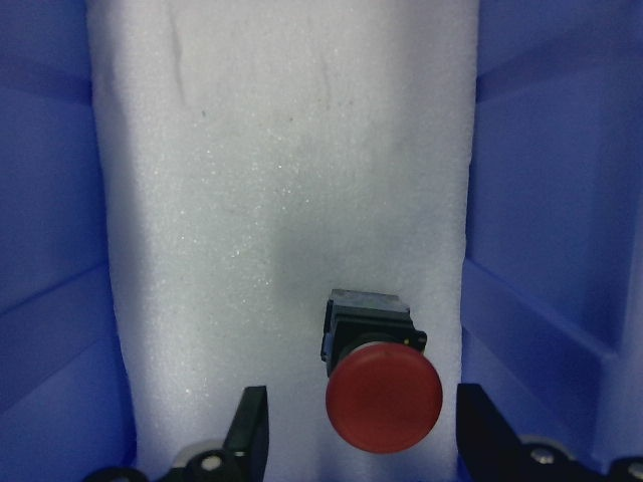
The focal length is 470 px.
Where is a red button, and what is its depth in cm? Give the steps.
Position in the image: (385, 389)
Endpoints: (326, 398), (441, 398)
Apparent span = 441 − 326 = 115 px
Real span ≈ 3.7 cm
Distance = focal length × real span / apparent span = 470 × 3.7 / 115 = 15.1 cm
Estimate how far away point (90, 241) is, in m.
0.205
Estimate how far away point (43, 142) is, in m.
0.174
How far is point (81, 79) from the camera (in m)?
0.200
